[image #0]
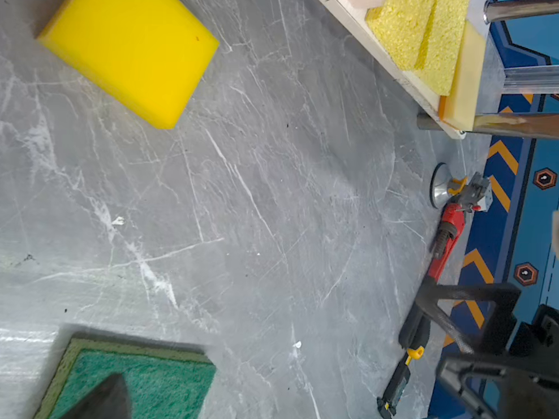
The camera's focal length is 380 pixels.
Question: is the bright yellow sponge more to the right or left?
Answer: Right.

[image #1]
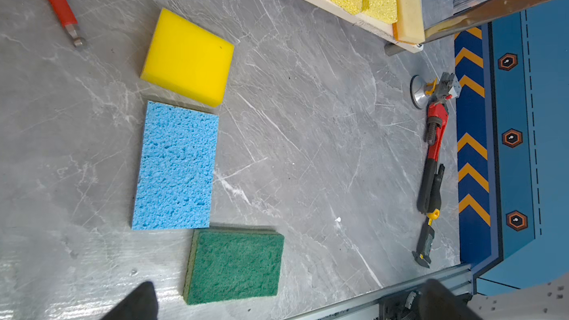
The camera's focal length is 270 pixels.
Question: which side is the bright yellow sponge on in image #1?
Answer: Right.

